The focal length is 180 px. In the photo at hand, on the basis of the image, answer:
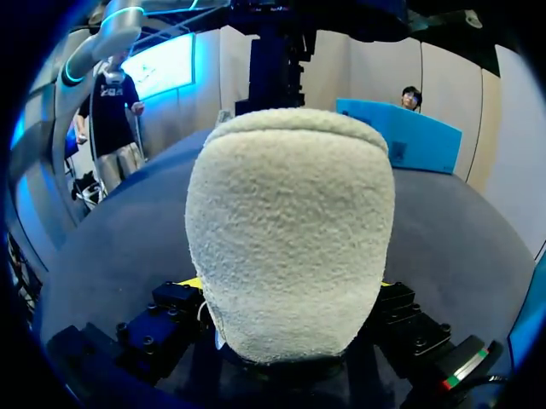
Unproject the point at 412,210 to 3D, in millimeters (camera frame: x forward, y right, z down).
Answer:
(214, 186, 1)

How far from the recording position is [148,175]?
0.33 meters

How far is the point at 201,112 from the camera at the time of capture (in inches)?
62.75

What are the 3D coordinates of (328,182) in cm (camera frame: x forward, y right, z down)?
(4.4, 1.1, -0.7)

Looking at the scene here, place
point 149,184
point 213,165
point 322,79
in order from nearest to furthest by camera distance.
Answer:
1. point 213,165
2. point 149,184
3. point 322,79

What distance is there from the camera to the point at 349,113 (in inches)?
18.99

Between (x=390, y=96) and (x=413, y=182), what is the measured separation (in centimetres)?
169.5

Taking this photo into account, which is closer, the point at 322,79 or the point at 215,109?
the point at 322,79

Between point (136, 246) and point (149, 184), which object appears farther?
point (149, 184)

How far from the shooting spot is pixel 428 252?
0.484 ft

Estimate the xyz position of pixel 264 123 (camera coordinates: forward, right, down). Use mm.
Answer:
(44, -5, -23)

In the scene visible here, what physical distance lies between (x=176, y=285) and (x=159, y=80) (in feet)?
7.31

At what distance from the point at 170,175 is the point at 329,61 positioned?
1716 millimetres

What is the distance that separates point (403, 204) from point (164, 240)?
32.0cm

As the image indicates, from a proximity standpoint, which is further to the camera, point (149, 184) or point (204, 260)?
point (149, 184)

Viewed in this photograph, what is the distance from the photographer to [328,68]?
125.4 centimetres

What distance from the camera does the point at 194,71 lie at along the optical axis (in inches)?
50.77

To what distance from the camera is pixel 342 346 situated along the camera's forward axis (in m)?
0.06

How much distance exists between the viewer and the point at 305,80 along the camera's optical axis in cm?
128.2

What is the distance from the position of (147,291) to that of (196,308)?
98 mm

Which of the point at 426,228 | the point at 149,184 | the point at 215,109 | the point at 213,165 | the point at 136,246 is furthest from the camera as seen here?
the point at 215,109

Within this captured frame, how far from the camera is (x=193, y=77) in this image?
1.32m

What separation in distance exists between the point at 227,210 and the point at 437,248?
0.22 m
